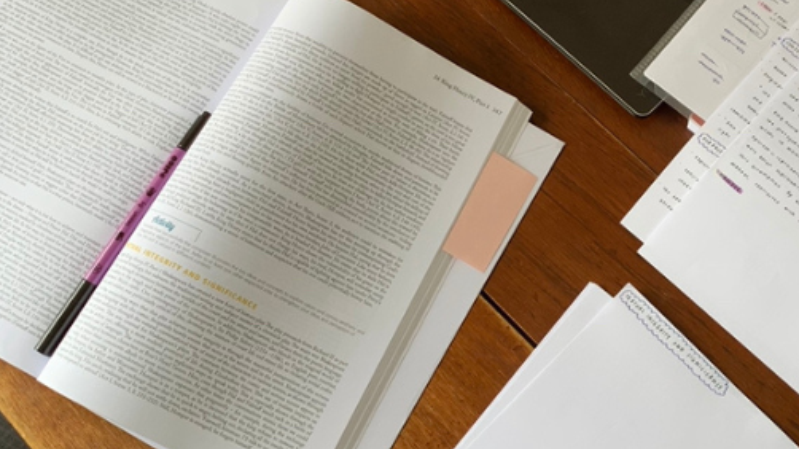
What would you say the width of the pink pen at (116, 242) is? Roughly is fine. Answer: 1 centimeter
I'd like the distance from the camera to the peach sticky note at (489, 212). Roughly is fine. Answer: 95 centimeters
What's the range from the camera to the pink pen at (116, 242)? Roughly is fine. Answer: 93 centimeters
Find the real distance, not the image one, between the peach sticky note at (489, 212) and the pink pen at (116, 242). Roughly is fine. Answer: 24 centimeters
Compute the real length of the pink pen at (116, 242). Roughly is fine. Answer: 19 centimeters
